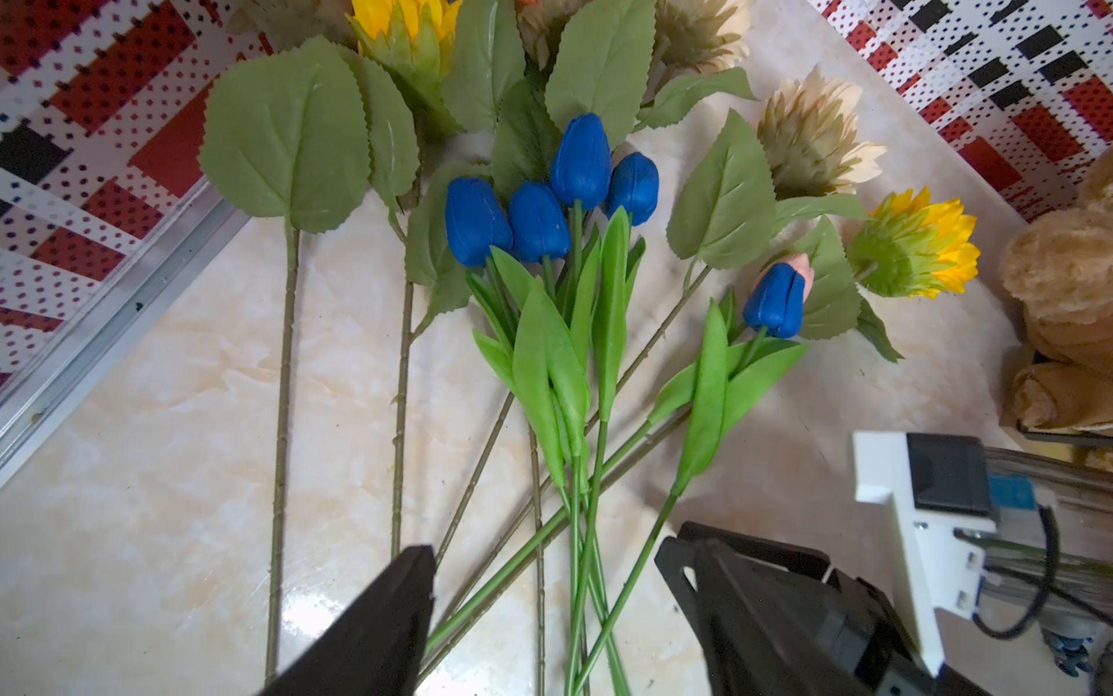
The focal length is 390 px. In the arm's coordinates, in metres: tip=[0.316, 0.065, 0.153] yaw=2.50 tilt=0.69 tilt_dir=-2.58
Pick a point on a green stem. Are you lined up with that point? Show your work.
Green stem: at (670, 501)
Going straight down, the gripper lands at: (494, 476)
Error right in the image ≈ 0.103 m
Error up in the image ≈ -0.014 m
Image right, in the arm's axes = (cos(yaw), sin(yaw)) = (cos(2.50), sin(2.50)) = (-0.801, 0.598)
Image up, in the arm's axes = (-sin(yaw), cos(yaw)) = (-0.598, -0.801)
Move = error right × image right + error up × image up = 0.103 × (-0.801, 0.598) + (-0.014) × (-0.598, -0.801) = (-0.074, 0.073) m
Target = tip + move = (0.316, 0.065) + (-0.074, 0.073) = (0.242, 0.138) m
Distance to move = √((-0.074)² + 0.073²) = 0.104 m
Lined up (within 0.02 m)? 0.104 ≥ 0.02, so no
